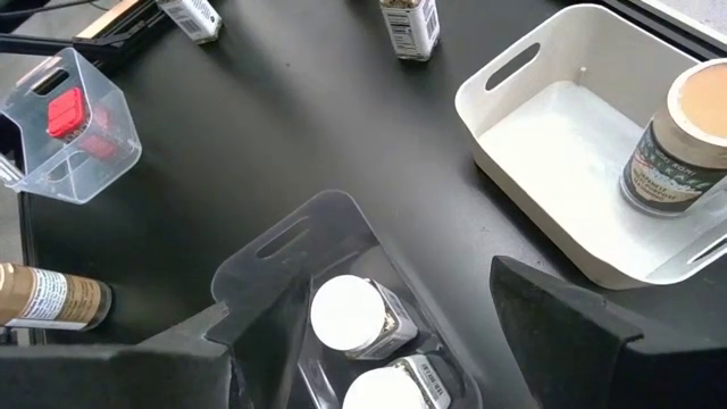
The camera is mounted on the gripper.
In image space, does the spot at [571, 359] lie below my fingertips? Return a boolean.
true
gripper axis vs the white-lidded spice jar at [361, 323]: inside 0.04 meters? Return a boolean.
false
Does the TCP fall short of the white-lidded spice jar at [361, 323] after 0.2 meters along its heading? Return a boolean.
false
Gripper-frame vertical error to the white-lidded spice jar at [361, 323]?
0.085 meters down
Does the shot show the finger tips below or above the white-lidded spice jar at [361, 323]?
above
